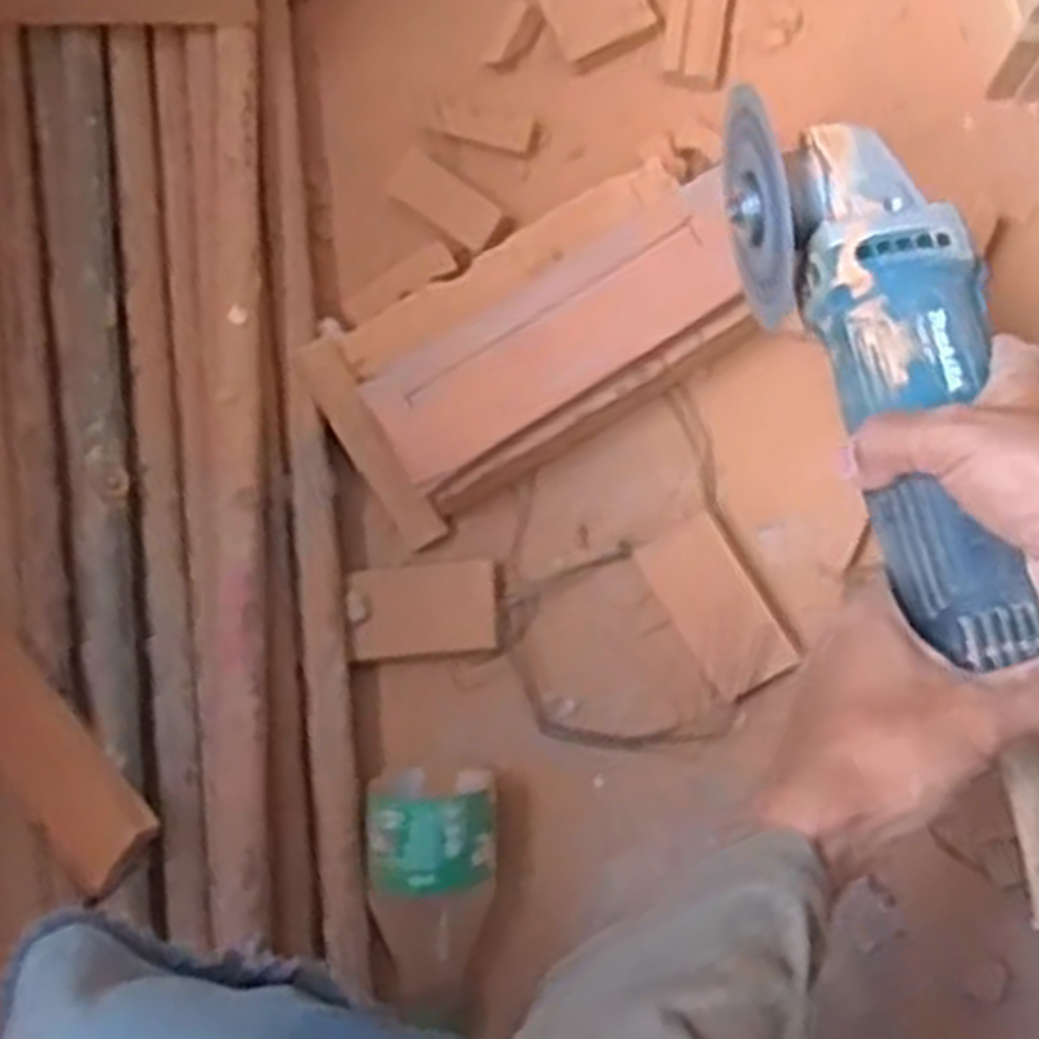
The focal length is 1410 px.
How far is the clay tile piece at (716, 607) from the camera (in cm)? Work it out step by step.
Edges: (670, 529), (766, 687)
Actual size ≈ 9.5 cm
Size in pixels = sqrt((766 - 670)^2 + (687 - 529)^2) = 185 px
Depth = focal length * actual size / size in pixels = 1410 * 9.5 / 185 = 72.4 cm
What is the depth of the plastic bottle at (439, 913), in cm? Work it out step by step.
Edges: (431, 776), (431, 1026)
Actual size ≈ 12.0 cm
Size in pixels = 1026 - 776 = 250 px
Depth = focal length * actual size / size in pixels = 1410 * 12.0 / 250 = 67.7 cm
